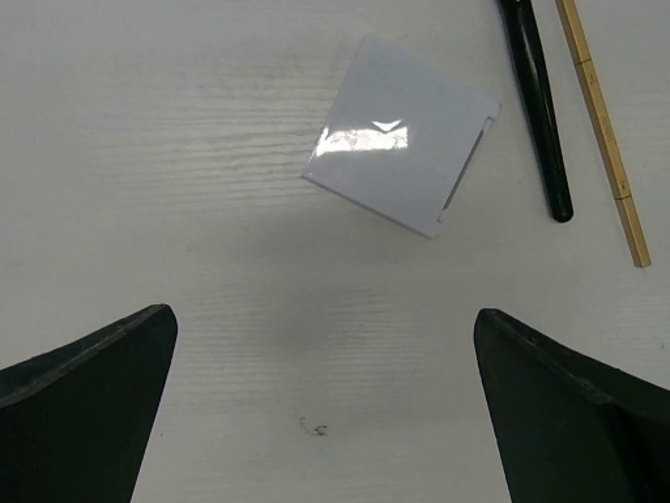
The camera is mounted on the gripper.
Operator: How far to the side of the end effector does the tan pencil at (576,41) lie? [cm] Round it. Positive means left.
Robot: -12
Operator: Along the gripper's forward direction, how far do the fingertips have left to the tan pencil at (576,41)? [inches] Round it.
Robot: 6
